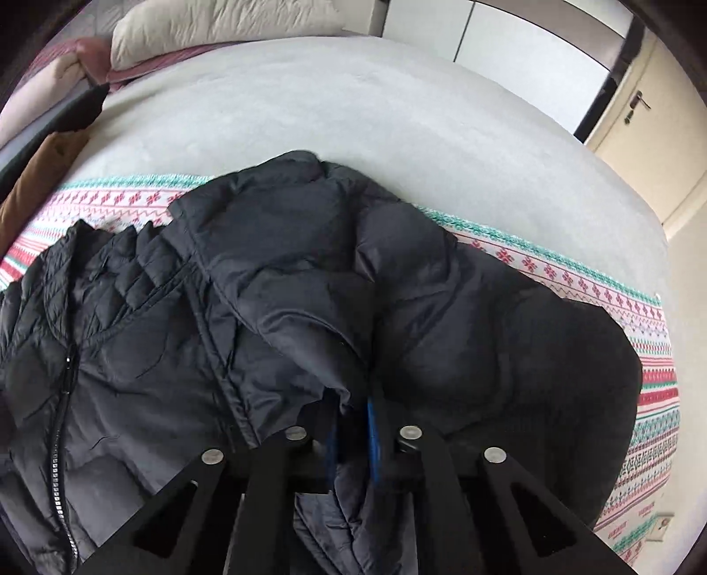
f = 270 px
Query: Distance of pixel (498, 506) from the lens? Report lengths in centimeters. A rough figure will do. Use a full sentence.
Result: Along the camera's viewing axis, pixel (498, 506) is 4 centimeters out.
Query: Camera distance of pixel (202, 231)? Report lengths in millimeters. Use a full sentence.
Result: Measured from the camera, pixel (202, 231) is 136 millimeters away.
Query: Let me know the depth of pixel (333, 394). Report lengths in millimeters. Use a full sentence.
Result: Pixel (333, 394) appears at a camera distance of 100 millimeters.
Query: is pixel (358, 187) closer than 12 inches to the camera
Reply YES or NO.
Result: YES
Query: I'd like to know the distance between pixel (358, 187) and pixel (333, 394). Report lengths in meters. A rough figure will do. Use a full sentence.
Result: Pixel (358, 187) and pixel (333, 394) sit about 0.13 meters from each other.
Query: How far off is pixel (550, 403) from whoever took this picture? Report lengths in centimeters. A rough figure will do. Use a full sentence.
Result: Measured from the camera, pixel (550, 403) is 13 centimeters away.
